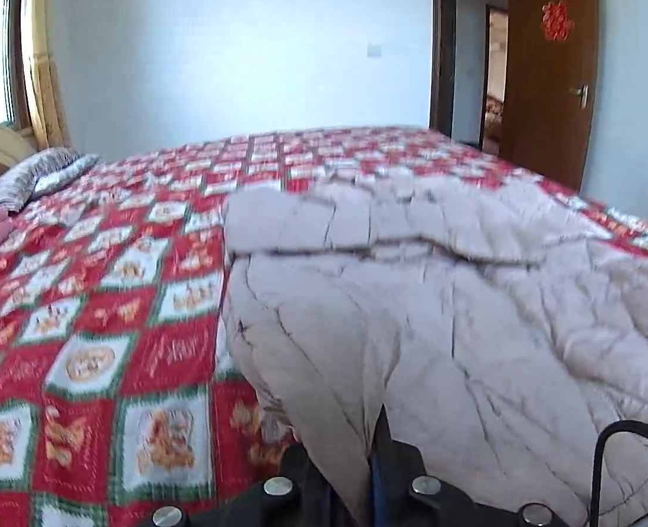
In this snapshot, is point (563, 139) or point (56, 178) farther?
point (563, 139)

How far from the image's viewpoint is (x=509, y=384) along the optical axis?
0.707 ft

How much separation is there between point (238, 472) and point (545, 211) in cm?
53.3

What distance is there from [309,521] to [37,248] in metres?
0.82

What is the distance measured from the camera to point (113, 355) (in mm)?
304

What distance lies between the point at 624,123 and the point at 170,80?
2.95 meters

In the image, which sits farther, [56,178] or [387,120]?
[387,120]

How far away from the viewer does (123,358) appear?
0.30 meters

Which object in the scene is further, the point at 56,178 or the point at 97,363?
the point at 56,178

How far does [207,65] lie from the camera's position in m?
2.10

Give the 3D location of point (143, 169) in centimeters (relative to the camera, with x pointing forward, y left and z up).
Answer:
(110.0, 60.9, 33.5)

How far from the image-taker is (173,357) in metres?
0.30

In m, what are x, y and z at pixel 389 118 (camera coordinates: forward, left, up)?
(2.501, -0.456, 1.077)

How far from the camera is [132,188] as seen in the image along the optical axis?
0.86 m

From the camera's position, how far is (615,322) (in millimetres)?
265

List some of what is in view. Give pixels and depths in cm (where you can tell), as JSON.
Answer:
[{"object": "brown door", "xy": [550, 73], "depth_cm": 205.2}, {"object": "pale beige quilted coat", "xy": [460, 327], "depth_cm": 26.5}, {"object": "grey pillow", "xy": [42, 172]}]

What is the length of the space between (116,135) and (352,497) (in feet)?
8.95

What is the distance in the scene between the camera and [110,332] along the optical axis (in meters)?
0.34
